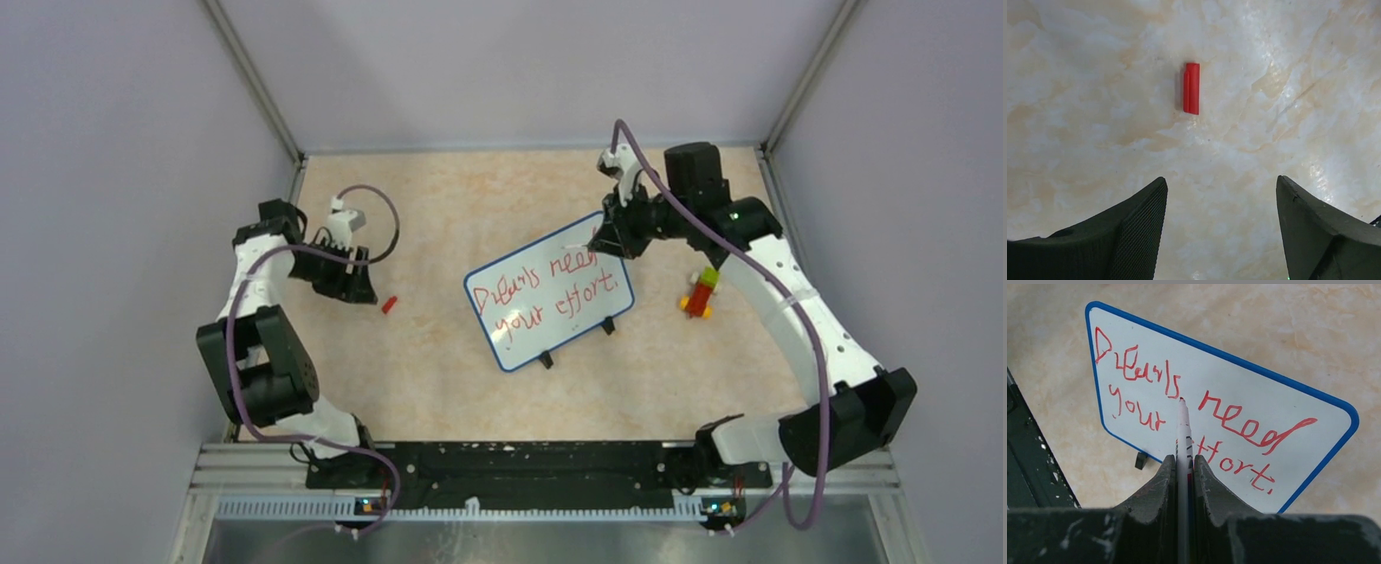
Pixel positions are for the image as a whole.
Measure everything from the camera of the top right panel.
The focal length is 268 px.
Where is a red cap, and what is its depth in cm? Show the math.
Pixel: (1191, 88)
Edge pixels: (1190, 113), (1191, 62)
Size in pixels = √((1191 - 1190)² + (113 - 62)²) = 51 px
Actual size ≈ 4.0 cm
Depth = focal length · actual size / size in pixels = 268 · 4.0 / 51 = 21.0 cm
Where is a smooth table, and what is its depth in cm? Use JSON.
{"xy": [1048, 92], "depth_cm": 19.0}
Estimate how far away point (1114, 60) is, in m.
0.20
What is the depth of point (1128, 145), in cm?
22.0
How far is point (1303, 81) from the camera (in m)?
0.25
